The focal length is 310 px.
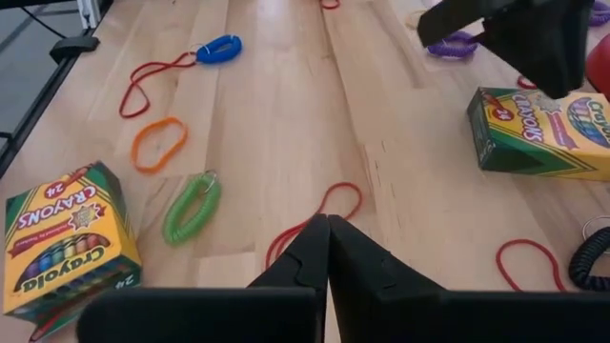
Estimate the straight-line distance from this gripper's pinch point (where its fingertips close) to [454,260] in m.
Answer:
0.140

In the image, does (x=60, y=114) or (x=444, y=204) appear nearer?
(x=444, y=204)

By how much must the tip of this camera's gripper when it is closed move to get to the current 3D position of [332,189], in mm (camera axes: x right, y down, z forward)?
(13, -5, 141)

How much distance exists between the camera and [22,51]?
1.418 ft

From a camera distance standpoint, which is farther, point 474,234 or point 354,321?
point 474,234

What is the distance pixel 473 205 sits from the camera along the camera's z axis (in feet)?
0.757

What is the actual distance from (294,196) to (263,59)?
0.656ft

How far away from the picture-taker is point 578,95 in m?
0.254

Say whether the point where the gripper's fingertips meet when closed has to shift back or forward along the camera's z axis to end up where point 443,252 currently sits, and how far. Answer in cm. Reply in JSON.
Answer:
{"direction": "forward", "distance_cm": 10.2}

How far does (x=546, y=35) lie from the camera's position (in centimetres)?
20.7

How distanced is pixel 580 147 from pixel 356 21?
0.289m

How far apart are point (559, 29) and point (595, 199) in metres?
0.126

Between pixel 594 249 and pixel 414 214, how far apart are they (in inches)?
4.32

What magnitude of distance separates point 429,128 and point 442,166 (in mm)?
44

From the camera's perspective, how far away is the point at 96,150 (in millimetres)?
299

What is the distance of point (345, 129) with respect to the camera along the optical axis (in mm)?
288

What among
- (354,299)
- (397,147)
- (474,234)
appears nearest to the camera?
(354,299)

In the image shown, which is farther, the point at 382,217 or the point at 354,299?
the point at 382,217

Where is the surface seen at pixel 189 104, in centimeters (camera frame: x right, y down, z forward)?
(-12.1, -7.3, 32.9)

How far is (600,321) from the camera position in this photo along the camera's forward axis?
35 millimetres

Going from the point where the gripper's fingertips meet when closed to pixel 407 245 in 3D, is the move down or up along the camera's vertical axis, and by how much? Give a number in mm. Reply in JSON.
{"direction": "down", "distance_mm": 32}

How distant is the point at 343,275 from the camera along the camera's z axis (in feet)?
0.261

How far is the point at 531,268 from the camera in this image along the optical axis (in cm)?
20.0

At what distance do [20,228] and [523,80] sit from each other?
17.90 inches

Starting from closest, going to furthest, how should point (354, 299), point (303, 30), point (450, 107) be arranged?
point (354, 299) < point (450, 107) < point (303, 30)

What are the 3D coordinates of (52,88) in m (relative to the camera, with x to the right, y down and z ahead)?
(-0.301, -0.102, 0.369)

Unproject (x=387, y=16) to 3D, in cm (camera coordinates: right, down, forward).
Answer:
(11.2, -20.6, 40.6)
